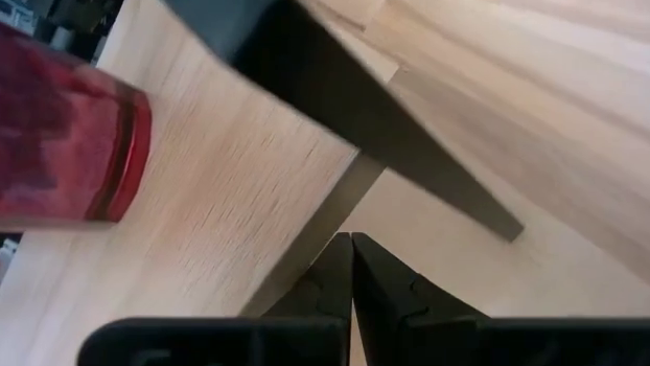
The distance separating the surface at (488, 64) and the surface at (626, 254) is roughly 0.127m.
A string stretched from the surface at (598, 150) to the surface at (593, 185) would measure 0.018m.
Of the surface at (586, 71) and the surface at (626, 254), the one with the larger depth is the surface at (586, 71).
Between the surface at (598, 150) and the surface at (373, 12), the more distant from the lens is the surface at (373, 12).
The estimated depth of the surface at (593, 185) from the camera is 0.165m.
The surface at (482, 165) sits 0.200m from the camera.
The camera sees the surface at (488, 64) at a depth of 0.212m.
